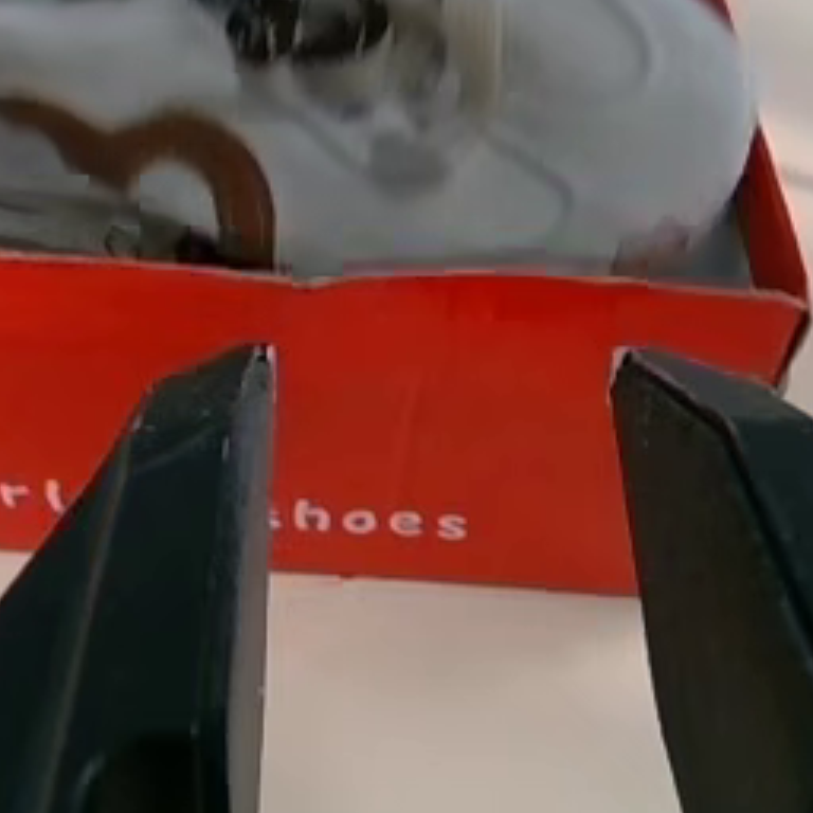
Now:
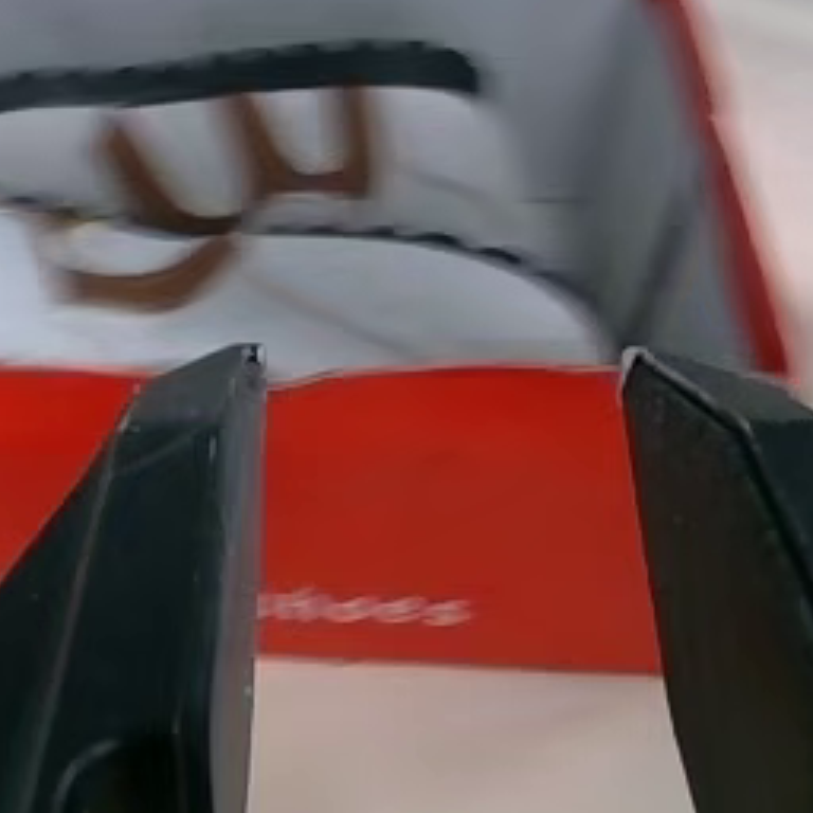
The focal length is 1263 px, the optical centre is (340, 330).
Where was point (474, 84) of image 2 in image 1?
moved
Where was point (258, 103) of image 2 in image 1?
moved
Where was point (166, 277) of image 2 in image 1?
moved
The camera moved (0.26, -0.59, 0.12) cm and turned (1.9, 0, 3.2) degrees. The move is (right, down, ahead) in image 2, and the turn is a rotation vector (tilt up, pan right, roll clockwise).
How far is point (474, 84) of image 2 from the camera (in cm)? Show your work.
Match in image 1: it moved, so can't triangulate
Depth by eye ≈ 28.7 cm
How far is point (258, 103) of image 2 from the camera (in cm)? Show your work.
Match in image 1: it moved, so can't triangulate
Depth by eye ≈ 27.1 cm
